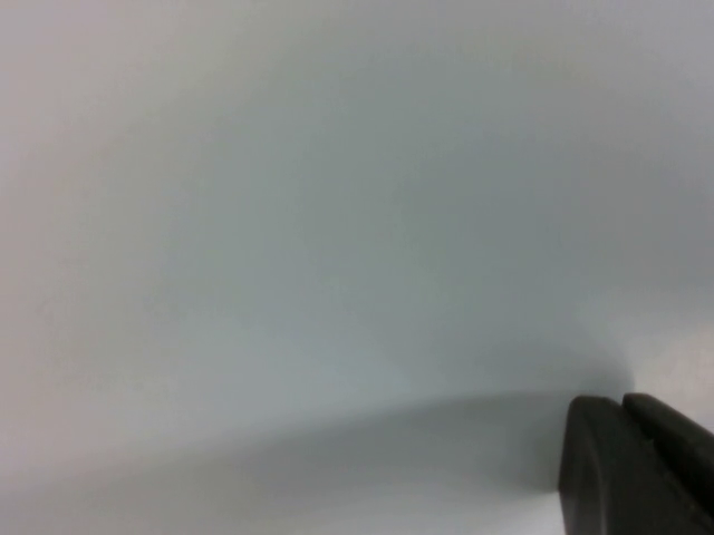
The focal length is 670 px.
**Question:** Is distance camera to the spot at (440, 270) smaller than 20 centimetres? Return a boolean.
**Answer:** True

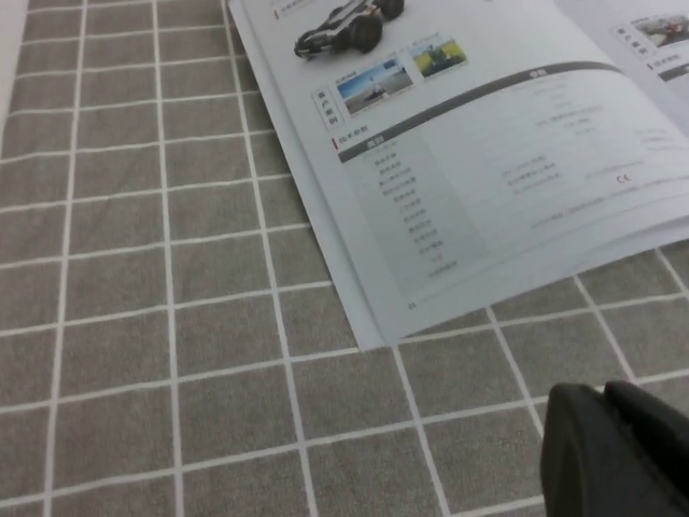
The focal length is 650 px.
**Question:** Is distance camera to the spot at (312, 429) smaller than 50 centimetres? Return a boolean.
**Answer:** True

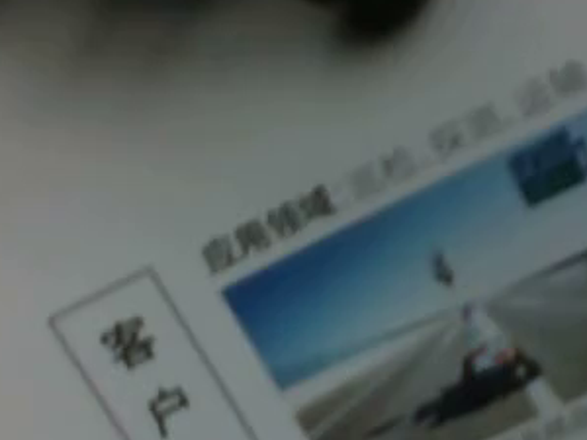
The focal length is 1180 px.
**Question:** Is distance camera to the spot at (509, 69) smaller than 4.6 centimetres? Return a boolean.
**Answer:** False

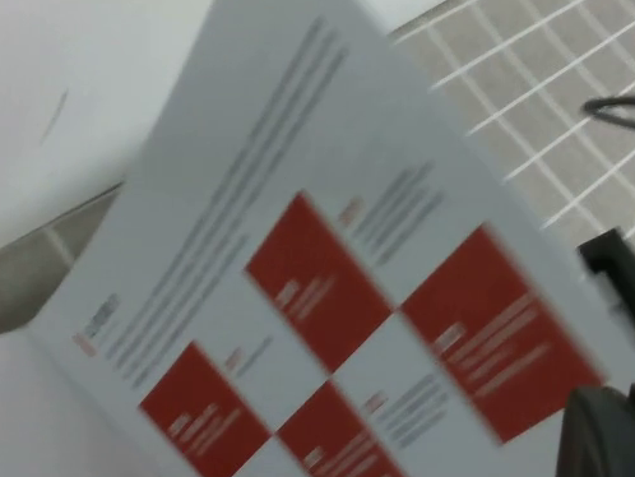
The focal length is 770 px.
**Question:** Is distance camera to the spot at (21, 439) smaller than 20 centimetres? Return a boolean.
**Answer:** False

